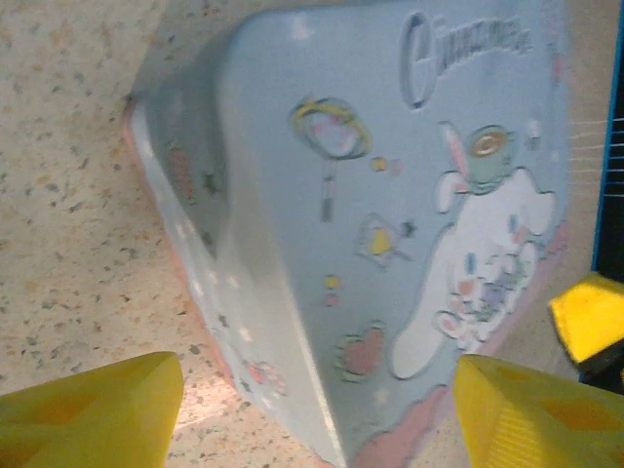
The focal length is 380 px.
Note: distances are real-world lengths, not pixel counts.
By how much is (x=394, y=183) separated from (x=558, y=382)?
55 millimetres

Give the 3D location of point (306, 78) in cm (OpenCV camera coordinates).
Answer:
(-0.1, -3.0, 7.4)

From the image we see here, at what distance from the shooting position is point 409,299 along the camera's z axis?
0.11m

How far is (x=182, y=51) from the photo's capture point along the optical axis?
0.13 m

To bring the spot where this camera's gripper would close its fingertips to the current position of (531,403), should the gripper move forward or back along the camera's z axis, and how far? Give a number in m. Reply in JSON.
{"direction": "back", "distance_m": 0.027}

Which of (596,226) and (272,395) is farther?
(596,226)

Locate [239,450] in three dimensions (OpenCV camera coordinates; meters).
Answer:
(-0.032, 0.095, 0.165)

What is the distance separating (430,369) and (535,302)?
338 millimetres

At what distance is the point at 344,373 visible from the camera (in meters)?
0.09

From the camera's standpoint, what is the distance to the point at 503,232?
0.472 feet

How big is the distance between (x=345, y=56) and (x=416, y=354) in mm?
84

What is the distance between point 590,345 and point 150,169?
26.5cm

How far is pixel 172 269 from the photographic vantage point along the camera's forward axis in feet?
0.45

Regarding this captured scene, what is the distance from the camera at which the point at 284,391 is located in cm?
10.7

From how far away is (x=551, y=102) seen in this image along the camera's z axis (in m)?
0.16

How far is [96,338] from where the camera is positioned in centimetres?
12.3

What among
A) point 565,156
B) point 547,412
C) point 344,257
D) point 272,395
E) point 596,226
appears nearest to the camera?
point 547,412

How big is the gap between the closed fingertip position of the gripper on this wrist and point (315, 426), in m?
0.02

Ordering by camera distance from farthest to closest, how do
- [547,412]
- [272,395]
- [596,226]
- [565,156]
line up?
[596,226] > [565,156] > [272,395] > [547,412]

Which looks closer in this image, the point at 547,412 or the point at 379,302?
the point at 547,412

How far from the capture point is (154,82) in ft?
0.42

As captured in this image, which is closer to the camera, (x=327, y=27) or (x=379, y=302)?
(x=327, y=27)

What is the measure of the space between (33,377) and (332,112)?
11.7 cm

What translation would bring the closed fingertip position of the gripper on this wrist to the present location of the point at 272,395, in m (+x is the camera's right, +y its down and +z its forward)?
(-0.014, 0.016, 0.025)

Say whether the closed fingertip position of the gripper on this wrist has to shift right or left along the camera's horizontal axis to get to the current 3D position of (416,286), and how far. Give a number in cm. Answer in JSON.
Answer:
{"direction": "right", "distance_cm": 2.9}

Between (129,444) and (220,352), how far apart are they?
81mm

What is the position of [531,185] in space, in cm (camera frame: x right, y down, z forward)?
(9.1, -2.0, 15.6)
